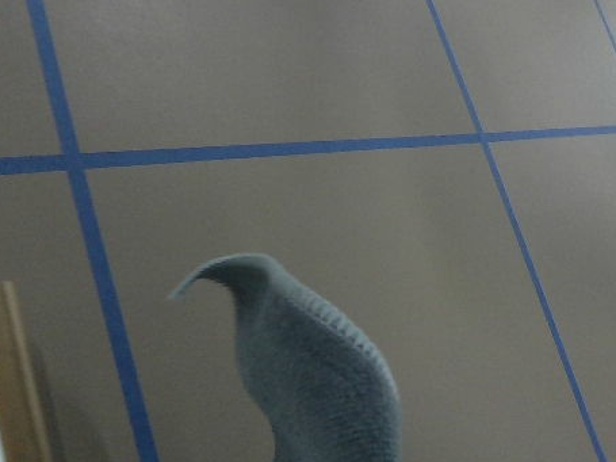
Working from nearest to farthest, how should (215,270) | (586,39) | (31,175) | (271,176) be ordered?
(215,270), (31,175), (271,176), (586,39)

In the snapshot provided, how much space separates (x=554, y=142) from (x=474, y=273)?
0.798 feet

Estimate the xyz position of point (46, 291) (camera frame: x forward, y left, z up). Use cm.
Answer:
(35.2, 14.2, -3.3)

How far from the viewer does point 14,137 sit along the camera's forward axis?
36.7 centimetres

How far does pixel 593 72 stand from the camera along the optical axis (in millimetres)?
821

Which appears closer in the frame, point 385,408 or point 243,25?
point 385,408

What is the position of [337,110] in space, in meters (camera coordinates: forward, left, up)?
(0.522, -0.025, 0.101)

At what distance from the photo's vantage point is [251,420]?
39.5 centimetres

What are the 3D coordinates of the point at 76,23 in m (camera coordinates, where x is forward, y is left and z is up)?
(0.411, 0.150, 0.134)

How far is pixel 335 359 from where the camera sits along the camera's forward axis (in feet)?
0.591

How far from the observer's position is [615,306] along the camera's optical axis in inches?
26.27

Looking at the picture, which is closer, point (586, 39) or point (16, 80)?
point (16, 80)

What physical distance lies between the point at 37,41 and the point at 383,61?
303mm

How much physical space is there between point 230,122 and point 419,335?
0.218 meters

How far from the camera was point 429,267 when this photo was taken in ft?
1.724

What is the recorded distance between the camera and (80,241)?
0.370 m

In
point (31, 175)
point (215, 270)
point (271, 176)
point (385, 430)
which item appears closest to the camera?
point (385, 430)

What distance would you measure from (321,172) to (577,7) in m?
0.585

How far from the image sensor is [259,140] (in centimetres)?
46.6

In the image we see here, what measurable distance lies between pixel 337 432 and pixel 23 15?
1.116 feet

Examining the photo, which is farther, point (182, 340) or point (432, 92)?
point (432, 92)

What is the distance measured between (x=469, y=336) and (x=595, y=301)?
206 millimetres

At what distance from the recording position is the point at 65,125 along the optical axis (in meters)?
0.387
